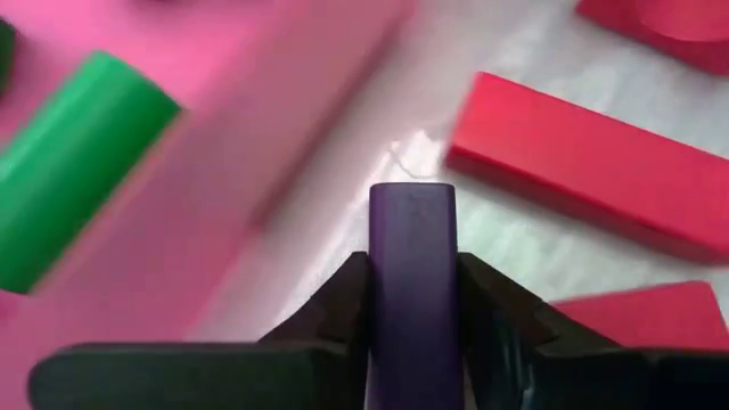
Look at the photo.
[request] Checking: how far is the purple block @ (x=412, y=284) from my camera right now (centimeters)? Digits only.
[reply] 9.0
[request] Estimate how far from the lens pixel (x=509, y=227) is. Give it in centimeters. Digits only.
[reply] 11.8
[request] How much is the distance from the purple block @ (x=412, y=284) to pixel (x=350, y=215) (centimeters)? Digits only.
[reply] 3.7
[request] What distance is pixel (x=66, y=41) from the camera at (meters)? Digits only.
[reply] 0.132
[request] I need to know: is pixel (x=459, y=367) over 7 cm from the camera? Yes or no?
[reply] Yes
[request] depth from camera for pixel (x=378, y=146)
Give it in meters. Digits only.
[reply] 0.125
